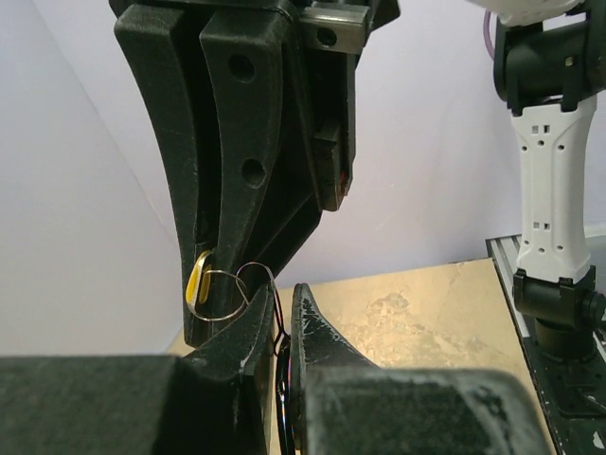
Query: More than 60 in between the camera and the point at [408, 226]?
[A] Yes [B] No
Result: [B] No
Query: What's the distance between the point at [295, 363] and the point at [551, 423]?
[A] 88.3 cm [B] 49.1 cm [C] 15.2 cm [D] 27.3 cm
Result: [B] 49.1 cm
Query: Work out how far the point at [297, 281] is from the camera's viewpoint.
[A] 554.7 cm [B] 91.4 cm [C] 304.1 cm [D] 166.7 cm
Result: [B] 91.4 cm
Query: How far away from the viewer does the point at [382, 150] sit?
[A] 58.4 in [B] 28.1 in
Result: [B] 28.1 in
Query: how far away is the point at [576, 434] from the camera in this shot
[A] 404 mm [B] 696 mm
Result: [A] 404 mm
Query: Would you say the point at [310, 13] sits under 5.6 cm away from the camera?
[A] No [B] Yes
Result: [A] No
